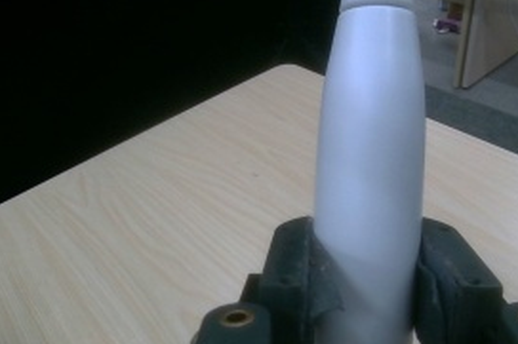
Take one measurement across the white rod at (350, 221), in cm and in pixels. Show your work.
Real span: about 2.3 cm
Opposite edges: (314, 220), (419, 225)
Span in the image = sqrt((419 - 314)^2 + (225 - 220)^2) = 105 px
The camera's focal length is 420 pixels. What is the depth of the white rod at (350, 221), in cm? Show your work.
Distance from the camera = focal length * real span / span in the image = 420 * 2.3 / 105 = 9.2 cm
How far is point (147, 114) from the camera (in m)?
0.657
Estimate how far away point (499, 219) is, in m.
0.381
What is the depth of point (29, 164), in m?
0.577
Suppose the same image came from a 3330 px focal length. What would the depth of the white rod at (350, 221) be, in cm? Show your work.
Distance from the camera = focal length * real span / span in the image = 3330 * 2.3 / 105 = 72.9 cm
